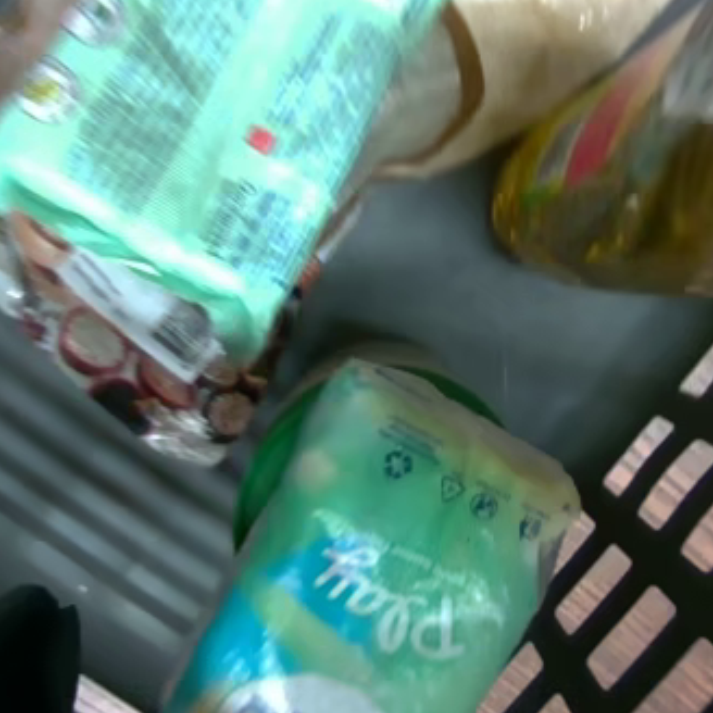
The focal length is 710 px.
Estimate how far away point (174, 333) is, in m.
0.198
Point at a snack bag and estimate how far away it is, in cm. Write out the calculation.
Location: (359, 640)
Edges: (253, 533), (506, 660)
Size in pixels = sqrt((506 - 253)^2 + (660 - 533)^2) = 283 px
Physical size: about 5.0 cm
Depth = focal length * physical size / size in pixels = 710 * 5.0 / 283 = 12.5 cm
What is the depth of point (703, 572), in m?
0.160
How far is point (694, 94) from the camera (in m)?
0.100
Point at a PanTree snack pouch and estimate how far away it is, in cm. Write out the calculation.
Location: (170, 144)
Edges: (65, 31), (345, 176)
Size in pixels = sqrt((345 - 65)^2 + (176 - 31)^2) = 315 px
Physical size: about 6.8 cm
Depth = focal length * physical size / size in pixels = 710 * 6.8 / 315 = 15.3 cm
